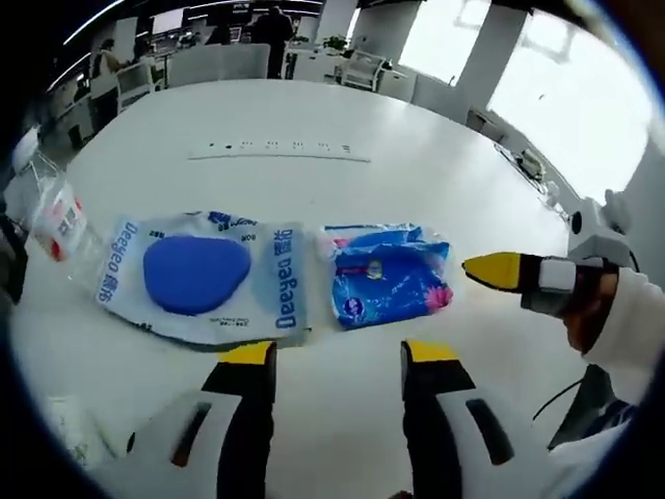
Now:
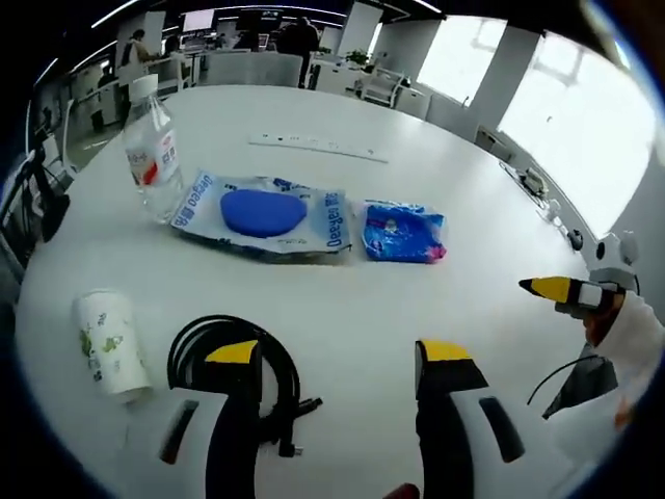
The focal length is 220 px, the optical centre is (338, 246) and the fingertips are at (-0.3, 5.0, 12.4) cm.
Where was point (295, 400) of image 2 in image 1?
out of view
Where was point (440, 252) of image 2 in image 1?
[444, 296]
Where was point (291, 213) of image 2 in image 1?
[229, 270]
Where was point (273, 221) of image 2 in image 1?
[205, 288]
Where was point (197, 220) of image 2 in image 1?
[122, 292]
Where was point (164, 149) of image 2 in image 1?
[57, 219]
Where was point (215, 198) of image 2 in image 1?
[139, 255]
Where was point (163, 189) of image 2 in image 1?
[77, 258]
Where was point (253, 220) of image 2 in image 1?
[179, 289]
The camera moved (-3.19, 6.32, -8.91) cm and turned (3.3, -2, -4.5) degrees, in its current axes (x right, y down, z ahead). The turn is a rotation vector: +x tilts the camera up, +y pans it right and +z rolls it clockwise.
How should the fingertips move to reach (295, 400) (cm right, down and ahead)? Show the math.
In image 1: out of view, so can't triangulate
Depth by eye ≈ 13.6 cm
Right of the camera ≈ -3.3 cm
Down from the camera ≈ 11.8 cm
Offset = (right, down, depth) − fingertips = (-3.3, 11.8, 13.6) − (-0.3, 5.0, 12.4) = (-3.0, 6.8, 1.2) cm
Between the fingers? no
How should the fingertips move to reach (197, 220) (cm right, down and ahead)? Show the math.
In image 1: (122, 292)
Lens distortion: too large to triangulate
Depth by eye ≈ 21.5 cm
Right of the camera ≈ -16.3 cm
Down from the camera ≈ -3.0 cm
Offset = (right, down, depth) − fingertips = (-16.3, -3.0, 21.5) − (-0.3, 5.0, 12.4) = (-16.0, -8.0, 9.1) cm
Between the fingers? no
